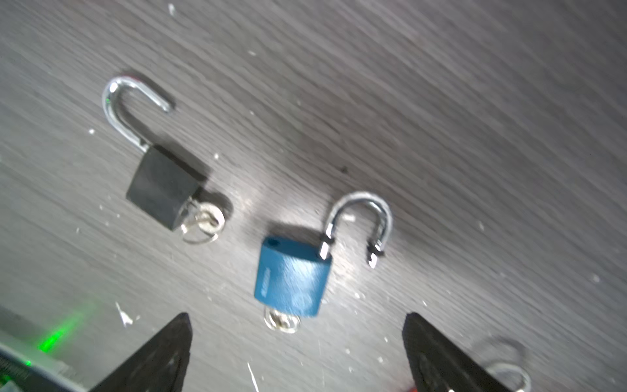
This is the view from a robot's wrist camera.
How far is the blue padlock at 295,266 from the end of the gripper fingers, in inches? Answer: 0.9 in
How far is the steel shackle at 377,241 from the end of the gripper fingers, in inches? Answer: 2.1 in
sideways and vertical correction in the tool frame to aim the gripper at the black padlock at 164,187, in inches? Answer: left: 2.5 in, up: 1.7 in
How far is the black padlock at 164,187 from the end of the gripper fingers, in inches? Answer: 3.4 in
